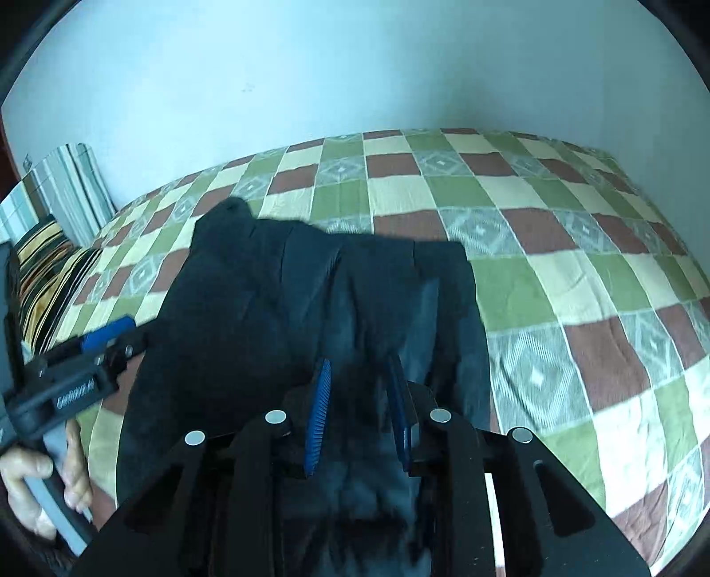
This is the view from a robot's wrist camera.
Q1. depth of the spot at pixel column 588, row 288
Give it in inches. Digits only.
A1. 9.8

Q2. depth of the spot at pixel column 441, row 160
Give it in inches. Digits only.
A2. 18.6

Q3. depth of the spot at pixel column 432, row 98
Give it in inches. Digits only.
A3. 21.4

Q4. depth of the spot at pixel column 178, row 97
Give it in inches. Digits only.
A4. 19.9

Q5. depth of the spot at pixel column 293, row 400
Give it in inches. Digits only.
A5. 3.3

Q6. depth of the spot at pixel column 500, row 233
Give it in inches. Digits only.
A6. 12.9

